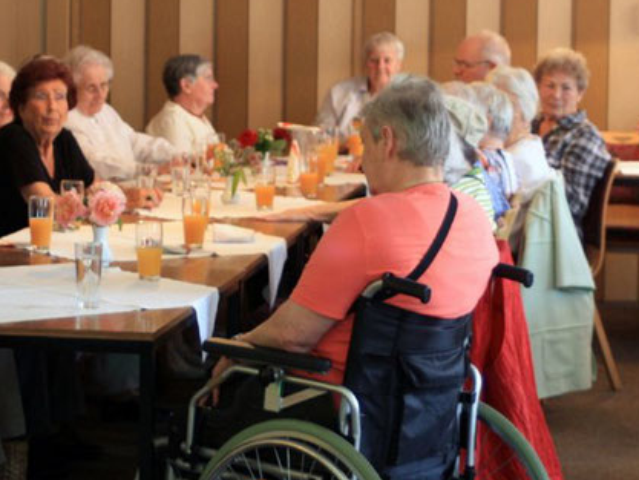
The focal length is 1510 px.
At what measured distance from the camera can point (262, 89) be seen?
30.7ft

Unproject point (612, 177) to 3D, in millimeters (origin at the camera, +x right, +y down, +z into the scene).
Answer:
(1255, -270, 6516)

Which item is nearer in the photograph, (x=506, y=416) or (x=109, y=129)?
(x=506, y=416)

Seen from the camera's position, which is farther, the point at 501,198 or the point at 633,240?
the point at 633,240

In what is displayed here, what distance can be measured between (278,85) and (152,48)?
82cm

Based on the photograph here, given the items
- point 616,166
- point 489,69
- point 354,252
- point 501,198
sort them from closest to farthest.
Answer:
point 354,252
point 501,198
point 616,166
point 489,69

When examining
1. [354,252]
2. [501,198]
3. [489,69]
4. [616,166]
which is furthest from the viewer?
[489,69]

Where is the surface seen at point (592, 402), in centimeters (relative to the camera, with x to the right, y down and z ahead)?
(113, 68, 632)

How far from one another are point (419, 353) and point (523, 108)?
3.12 metres

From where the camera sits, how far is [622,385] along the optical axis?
665 cm

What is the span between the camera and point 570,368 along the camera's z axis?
5571mm

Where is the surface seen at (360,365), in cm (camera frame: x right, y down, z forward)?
(9, 26, 316)

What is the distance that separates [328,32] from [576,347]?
413 centimetres

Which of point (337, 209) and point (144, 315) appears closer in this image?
point (144, 315)

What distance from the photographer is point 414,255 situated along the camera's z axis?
127 inches

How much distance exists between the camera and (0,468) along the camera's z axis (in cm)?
447

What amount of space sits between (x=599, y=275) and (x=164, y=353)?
4.09m

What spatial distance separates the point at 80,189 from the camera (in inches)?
191

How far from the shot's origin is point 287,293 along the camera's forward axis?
5.90 meters

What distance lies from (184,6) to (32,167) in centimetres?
406

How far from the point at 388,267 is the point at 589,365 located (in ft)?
8.51

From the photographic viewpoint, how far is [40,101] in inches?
224

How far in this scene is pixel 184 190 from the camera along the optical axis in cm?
537
